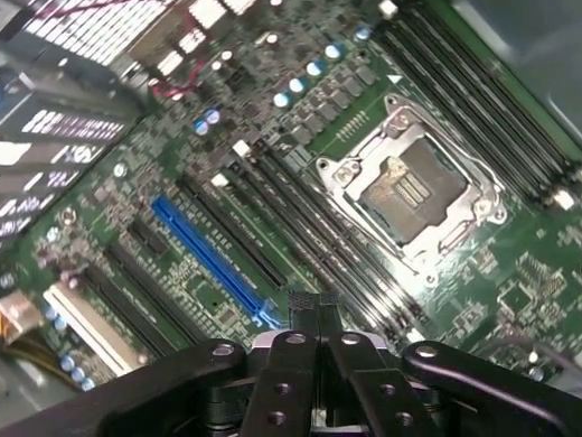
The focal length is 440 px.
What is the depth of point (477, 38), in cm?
26.3
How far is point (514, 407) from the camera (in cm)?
8.2
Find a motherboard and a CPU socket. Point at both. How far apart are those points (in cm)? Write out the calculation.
Motherboard: at (349, 150), depth: about 26.6 cm
CPU socket: at (416, 193), depth: about 26.3 cm
Offset in the image plane: about 4.7 cm
Depth offset = 26.6 - 26.3 = 0.3 cm
Distance = sqrt(offset in the image plane^2 + depth offset^2) = sqrt(4.7^2 + 0.3^2) = 4.7 cm
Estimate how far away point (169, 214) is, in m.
0.260
